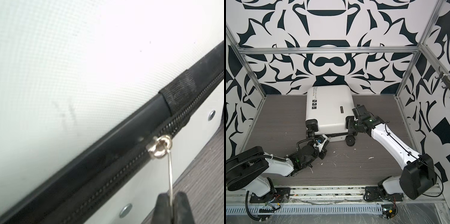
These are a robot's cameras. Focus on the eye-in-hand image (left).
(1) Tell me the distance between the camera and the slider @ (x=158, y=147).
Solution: Close to 10.8 centimetres.
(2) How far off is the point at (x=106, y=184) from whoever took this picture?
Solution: Depth: 10.1 centimetres.
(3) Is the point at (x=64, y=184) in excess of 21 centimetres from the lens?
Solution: No.
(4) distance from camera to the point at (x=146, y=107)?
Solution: 10.2 centimetres or so.
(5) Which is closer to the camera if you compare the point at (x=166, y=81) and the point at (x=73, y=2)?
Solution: The point at (x=73, y=2).
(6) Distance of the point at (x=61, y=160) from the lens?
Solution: I'd estimate 9.0 centimetres.
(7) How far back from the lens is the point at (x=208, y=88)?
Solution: Roughly 11.8 centimetres.
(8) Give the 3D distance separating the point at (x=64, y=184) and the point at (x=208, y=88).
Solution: My estimate is 9.2 centimetres.
